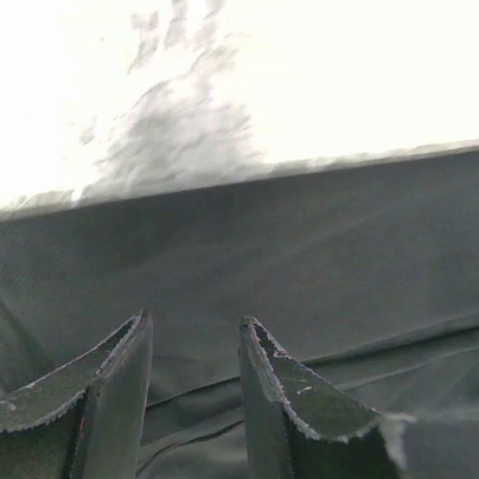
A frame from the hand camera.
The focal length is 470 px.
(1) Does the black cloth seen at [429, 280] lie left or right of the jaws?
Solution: Right.
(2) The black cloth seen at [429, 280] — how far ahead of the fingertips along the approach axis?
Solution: About 6.2 centimeters.
